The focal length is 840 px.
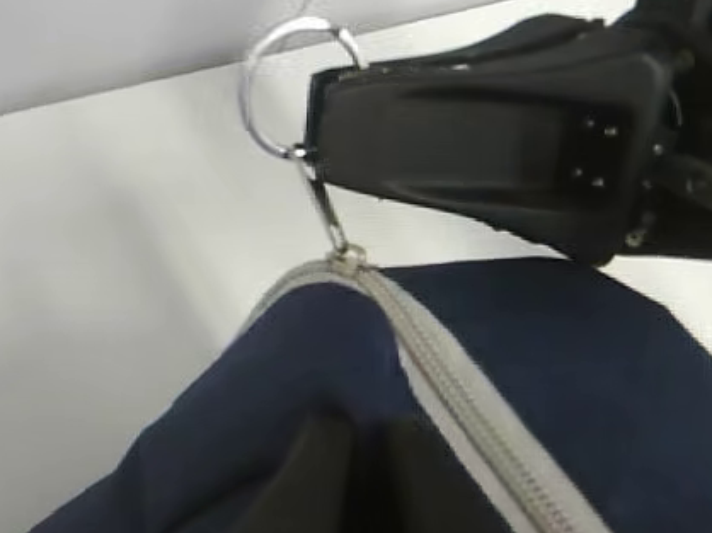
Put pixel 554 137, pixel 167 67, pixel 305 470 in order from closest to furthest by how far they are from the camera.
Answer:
pixel 305 470 < pixel 554 137 < pixel 167 67

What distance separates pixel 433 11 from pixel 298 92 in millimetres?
191

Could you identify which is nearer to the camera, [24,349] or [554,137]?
[554,137]

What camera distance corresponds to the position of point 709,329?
21.54 inches

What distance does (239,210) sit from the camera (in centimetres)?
41.4

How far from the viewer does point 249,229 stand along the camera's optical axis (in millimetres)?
412

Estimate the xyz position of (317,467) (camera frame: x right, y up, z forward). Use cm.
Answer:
(-0.5, -2.4, 9.9)

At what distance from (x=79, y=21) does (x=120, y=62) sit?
41 mm

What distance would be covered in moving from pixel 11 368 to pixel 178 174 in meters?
0.127

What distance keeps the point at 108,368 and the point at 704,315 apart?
39.2 centimetres

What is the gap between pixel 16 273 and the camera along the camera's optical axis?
34.4 cm

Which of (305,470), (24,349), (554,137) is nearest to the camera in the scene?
(305,470)

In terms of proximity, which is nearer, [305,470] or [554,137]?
[305,470]

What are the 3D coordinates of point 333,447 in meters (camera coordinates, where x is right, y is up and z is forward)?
(-0.003, -0.023, 0.105)

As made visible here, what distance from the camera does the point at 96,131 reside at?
39.8cm

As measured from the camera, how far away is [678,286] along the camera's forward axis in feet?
1.824

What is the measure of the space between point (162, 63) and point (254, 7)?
63 millimetres

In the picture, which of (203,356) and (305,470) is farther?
(203,356)

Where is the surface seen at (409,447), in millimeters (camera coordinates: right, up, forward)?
(7, -23, 105)

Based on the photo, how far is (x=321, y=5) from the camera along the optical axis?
0.530 metres

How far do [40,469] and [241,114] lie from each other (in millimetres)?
211

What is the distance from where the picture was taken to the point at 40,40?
1.294 ft

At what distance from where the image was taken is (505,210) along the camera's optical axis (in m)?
0.201
